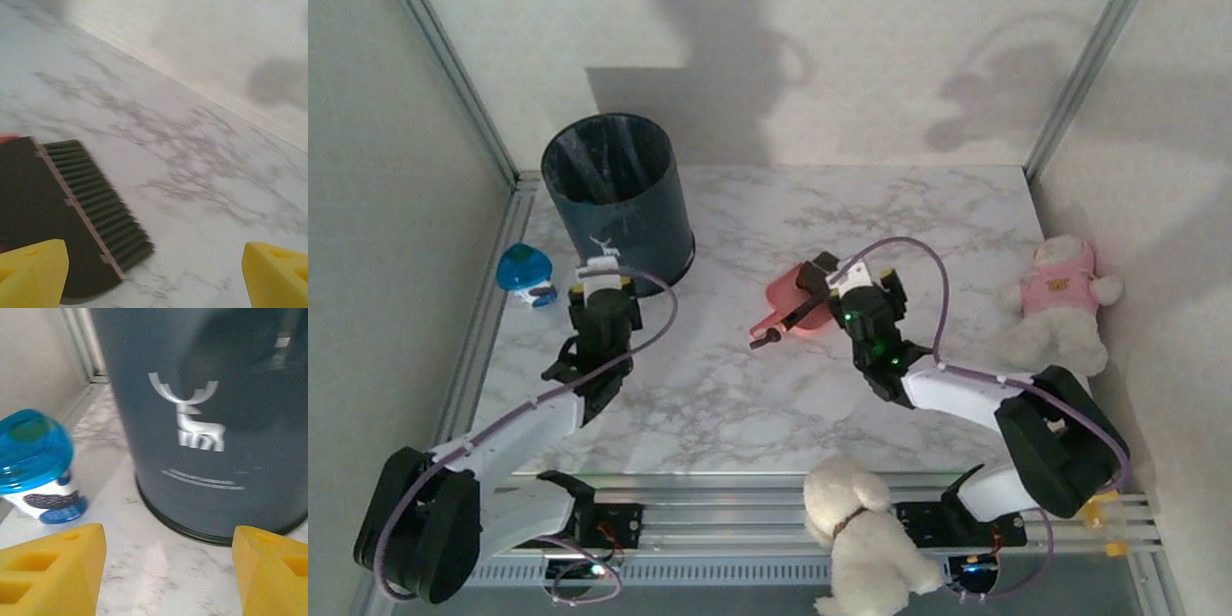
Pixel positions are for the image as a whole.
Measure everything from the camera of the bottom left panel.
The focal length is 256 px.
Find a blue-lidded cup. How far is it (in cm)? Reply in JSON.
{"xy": [21, 466], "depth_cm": 22.4}
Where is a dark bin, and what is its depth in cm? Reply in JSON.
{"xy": [233, 414], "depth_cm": 14.1}
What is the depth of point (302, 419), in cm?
14.4
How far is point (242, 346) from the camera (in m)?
0.112
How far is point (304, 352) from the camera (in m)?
0.113
